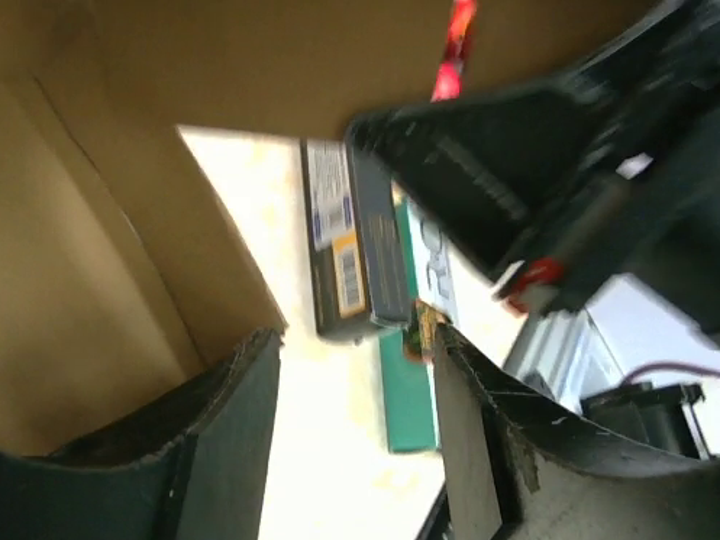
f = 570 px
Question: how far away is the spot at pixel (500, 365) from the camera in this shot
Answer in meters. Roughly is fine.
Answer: 0.54 m.

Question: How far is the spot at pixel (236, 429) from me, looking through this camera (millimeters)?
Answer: 99 mm.

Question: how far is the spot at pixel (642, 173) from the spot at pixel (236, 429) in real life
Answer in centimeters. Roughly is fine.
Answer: 12 cm.

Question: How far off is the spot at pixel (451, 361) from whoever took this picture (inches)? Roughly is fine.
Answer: 5 in.

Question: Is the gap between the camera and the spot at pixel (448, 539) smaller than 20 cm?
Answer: No.

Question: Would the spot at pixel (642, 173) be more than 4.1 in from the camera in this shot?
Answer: Yes.

